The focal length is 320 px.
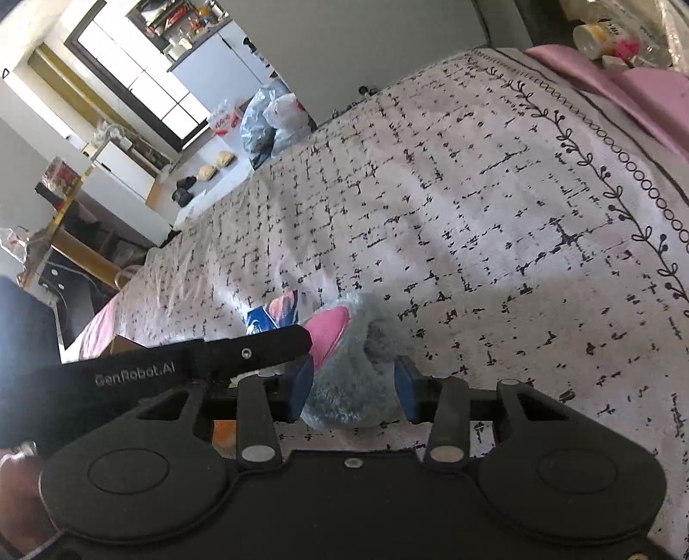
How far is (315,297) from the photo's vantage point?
1.006ft

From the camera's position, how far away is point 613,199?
0.598ft

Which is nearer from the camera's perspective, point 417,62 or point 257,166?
point 417,62

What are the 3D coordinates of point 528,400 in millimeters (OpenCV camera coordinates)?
(48, 32, 75)

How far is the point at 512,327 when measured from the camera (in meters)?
0.199

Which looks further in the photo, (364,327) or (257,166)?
(257,166)

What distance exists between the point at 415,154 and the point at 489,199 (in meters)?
0.112

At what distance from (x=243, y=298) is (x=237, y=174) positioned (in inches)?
60.79

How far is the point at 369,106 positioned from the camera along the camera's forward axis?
415 millimetres

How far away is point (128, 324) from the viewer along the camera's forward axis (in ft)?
1.762

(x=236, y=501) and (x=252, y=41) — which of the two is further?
(x=252, y=41)

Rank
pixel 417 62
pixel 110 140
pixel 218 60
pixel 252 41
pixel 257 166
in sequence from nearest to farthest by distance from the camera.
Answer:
pixel 252 41
pixel 417 62
pixel 257 166
pixel 218 60
pixel 110 140

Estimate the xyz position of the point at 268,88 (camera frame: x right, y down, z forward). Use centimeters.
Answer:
(-42.3, -98.8, 136.6)

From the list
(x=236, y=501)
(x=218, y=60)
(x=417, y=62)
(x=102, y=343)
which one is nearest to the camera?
(x=236, y=501)

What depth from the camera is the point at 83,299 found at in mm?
1052

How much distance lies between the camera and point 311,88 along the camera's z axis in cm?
121.3

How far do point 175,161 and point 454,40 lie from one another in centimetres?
278.2

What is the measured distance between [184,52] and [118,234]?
151.7 cm

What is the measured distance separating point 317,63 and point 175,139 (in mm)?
2379

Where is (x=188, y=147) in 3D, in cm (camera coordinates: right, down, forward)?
(-168.1, -140.1, 276.5)

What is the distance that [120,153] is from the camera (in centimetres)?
222.0

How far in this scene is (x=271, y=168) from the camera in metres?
0.479

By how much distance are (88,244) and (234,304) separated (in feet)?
4.626
